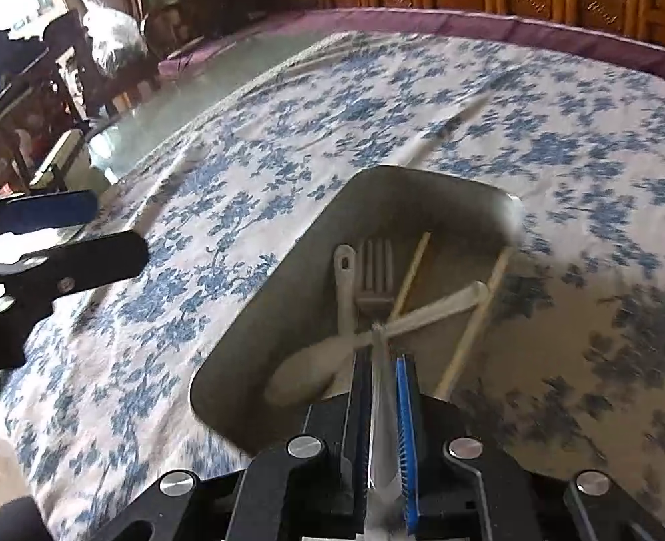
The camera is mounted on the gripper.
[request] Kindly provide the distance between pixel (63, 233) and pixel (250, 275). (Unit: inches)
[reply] 13.1
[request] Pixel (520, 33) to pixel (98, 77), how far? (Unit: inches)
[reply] 58.5
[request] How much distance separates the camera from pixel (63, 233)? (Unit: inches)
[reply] 18.3
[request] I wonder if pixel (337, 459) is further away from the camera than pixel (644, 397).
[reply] no
